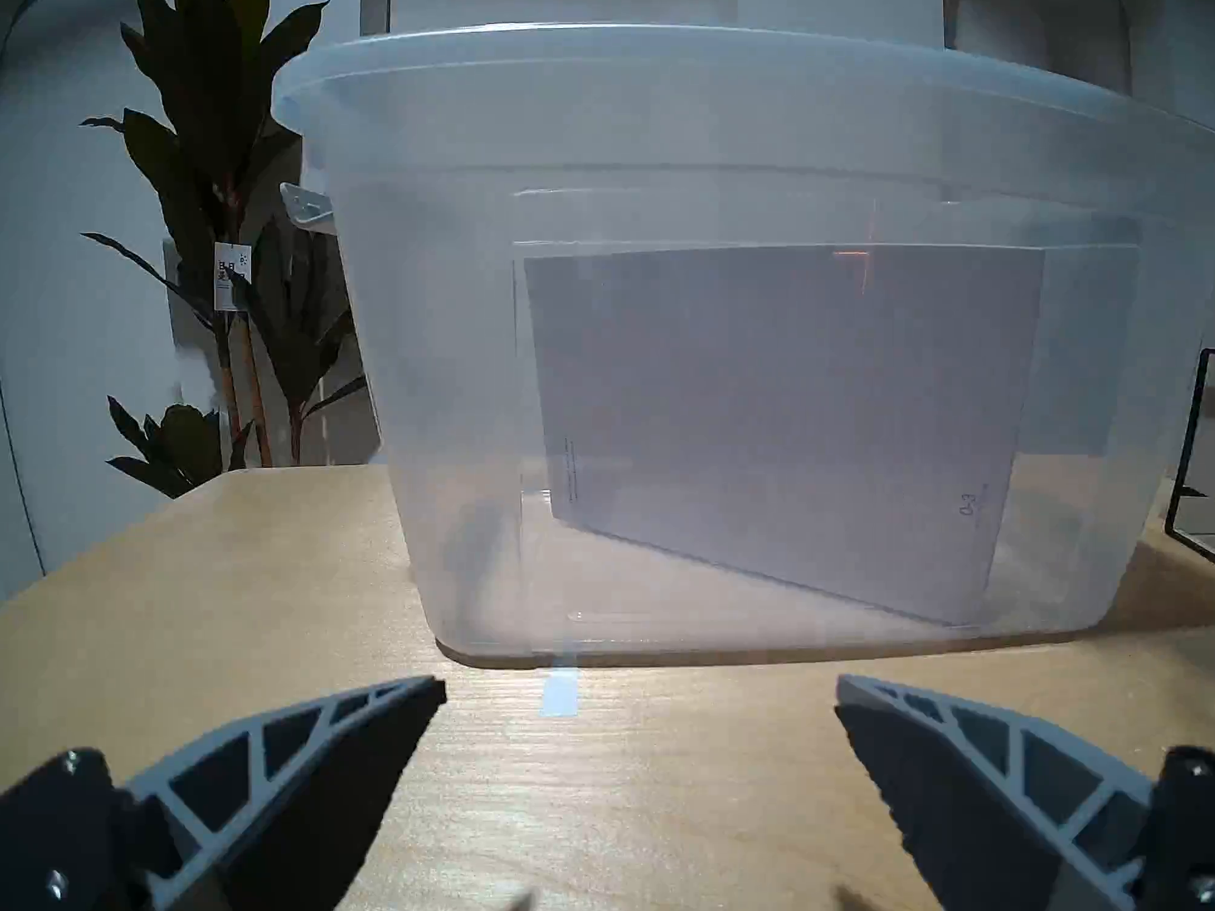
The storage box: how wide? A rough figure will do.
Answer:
0.23 metres
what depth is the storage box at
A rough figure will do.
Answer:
0.20 metres
